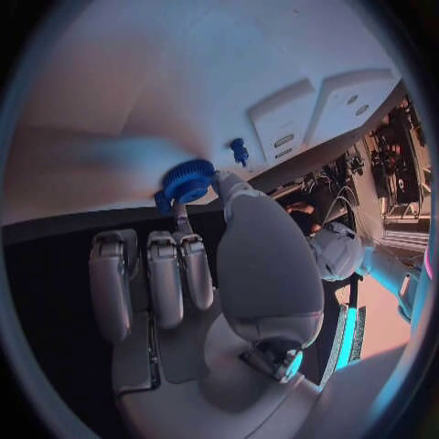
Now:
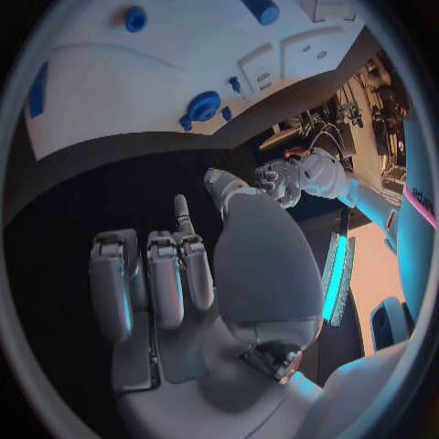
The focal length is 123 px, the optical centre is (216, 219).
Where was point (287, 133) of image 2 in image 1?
[289, 189]
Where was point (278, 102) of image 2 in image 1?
[290, 168]
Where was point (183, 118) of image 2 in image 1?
[157, 194]
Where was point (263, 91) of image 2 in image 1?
[279, 159]
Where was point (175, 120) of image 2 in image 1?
[147, 197]
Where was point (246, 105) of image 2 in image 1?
[252, 174]
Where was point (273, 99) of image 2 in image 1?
[285, 165]
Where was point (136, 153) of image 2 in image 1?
[107, 223]
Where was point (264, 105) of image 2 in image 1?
[274, 172]
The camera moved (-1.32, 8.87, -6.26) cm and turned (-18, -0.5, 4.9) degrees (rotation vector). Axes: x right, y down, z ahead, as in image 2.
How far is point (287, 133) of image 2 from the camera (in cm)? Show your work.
Same point in image 1: (289, 189)
Lens distortion: too large to triangulate
Depth ≈ 122.1 cm
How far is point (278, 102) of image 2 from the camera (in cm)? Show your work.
Same point in image 1: (290, 168)
Lens distortion: too large to triangulate
Depth ≈ 28.6 cm
